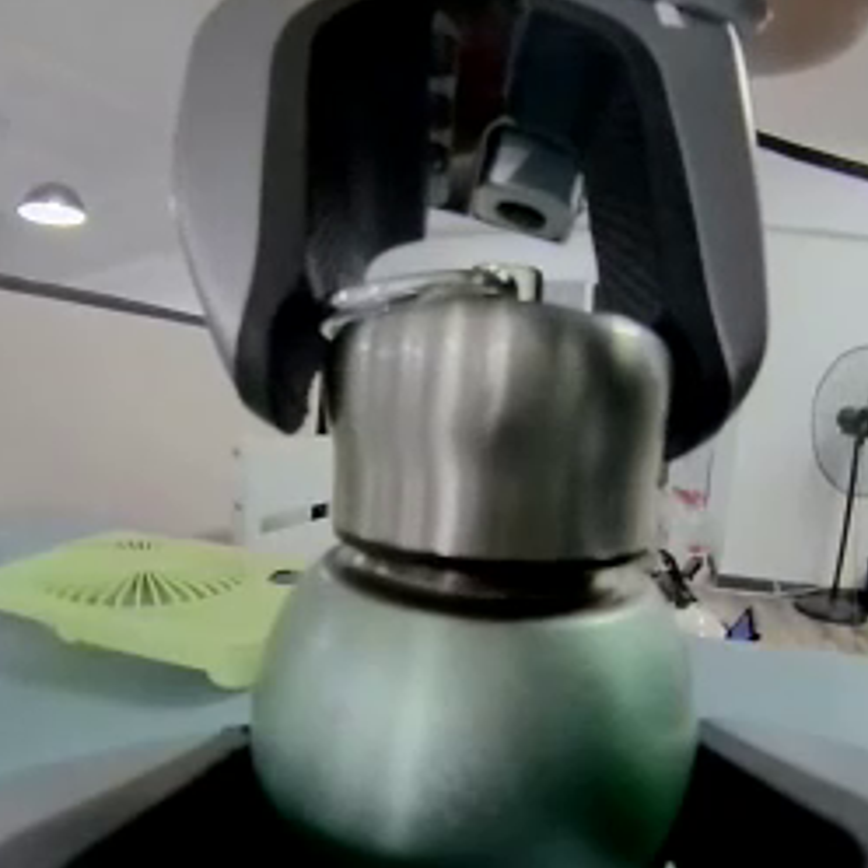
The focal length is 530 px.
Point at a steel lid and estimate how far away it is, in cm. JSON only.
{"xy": [498, 428], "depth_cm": 5.9}
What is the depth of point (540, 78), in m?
0.101
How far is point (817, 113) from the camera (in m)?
2.389
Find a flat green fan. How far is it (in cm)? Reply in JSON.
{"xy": [148, 600], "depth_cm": 22.2}
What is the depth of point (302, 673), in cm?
6.6
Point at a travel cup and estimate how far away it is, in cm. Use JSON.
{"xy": [470, 740], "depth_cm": 5.6}
